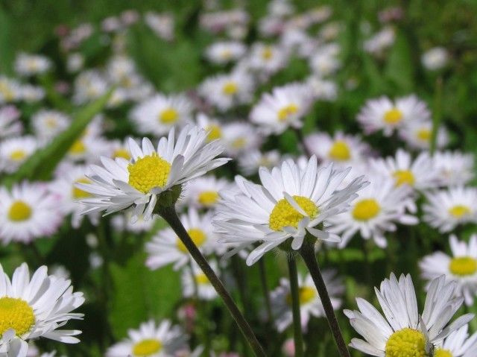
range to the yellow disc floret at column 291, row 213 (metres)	0.155
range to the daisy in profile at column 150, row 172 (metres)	0.162
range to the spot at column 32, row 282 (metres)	0.165
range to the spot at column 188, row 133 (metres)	0.165
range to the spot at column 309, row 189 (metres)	0.162
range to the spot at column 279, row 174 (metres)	0.167
